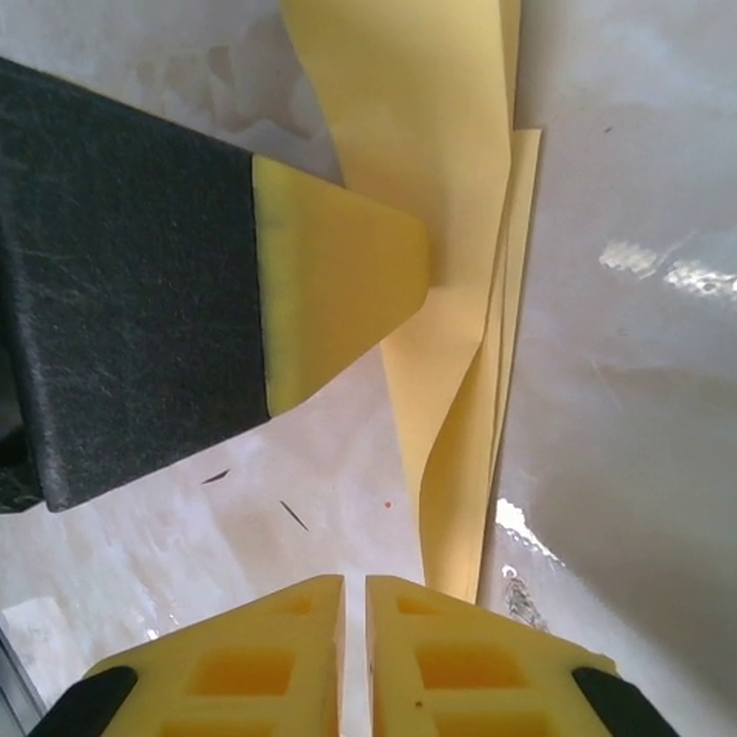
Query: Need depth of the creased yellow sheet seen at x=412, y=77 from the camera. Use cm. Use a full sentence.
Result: The distance from the camera to the creased yellow sheet seen at x=412, y=77 is 11.0 centimetres.
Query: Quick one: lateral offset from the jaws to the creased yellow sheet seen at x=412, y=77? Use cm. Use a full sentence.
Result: The left/right gap between the gripper fingers and the creased yellow sheet seen at x=412, y=77 measures 1.0 centimetres to the right.
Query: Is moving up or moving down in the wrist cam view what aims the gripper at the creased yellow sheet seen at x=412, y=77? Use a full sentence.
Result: In the camera picture, the vertical way to aim at the creased yellow sheet seen at x=412, y=77 is up.
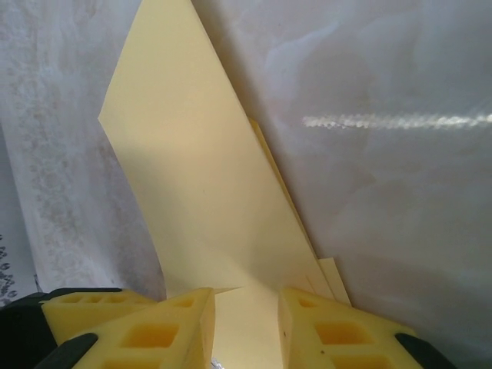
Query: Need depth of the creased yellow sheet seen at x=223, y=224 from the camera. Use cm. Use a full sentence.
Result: The distance from the camera to the creased yellow sheet seen at x=223, y=224 is 10.8 centimetres.
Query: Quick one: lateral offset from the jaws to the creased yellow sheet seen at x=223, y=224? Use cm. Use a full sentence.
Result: The left/right gap between the gripper fingers and the creased yellow sheet seen at x=223, y=224 measures 0.9 centimetres to the left.
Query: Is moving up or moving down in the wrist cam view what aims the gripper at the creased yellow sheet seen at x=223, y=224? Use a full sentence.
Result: In the camera picture, the vertical way to aim at the creased yellow sheet seen at x=223, y=224 is up.
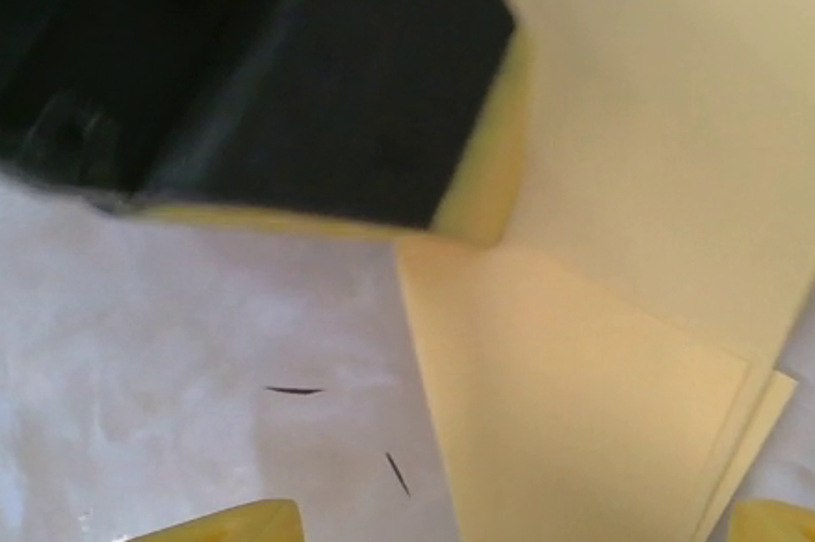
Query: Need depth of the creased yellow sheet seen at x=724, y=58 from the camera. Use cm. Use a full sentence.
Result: The distance from the camera to the creased yellow sheet seen at x=724, y=58 is 18.9 centimetres.
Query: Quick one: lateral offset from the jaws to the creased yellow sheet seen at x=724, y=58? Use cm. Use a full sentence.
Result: The left/right gap between the gripper fingers and the creased yellow sheet seen at x=724, y=58 measures 5.5 centimetres to the right.
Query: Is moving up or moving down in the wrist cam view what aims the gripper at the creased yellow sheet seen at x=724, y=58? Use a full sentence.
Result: In the camera picture, the vertical way to aim at the creased yellow sheet seen at x=724, y=58 is up.
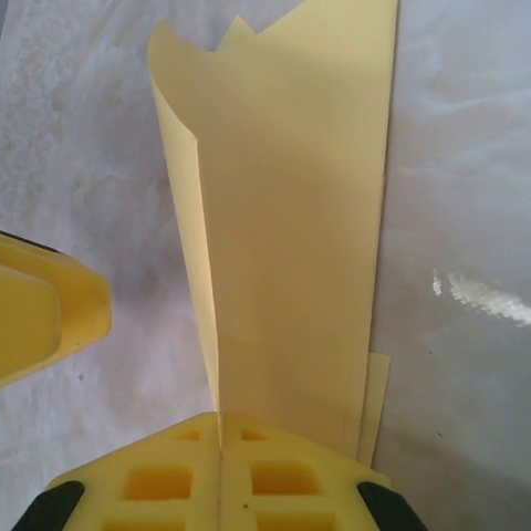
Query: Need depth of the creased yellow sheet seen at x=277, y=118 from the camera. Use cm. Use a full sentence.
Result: The distance from the camera to the creased yellow sheet seen at x=277, y=118 is 12.3 centimetres.
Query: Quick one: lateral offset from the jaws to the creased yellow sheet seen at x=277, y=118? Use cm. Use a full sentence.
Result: The left/right gap between the gripper fingers and the creased yellow sheet seen at x=277, y=118 measures 1.5 centimetres to the right.
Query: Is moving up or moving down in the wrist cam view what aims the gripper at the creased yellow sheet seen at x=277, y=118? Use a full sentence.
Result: In the camera picture, the vertical way to aim at the creased yellow sheet seen at x=277, y=118 is up.
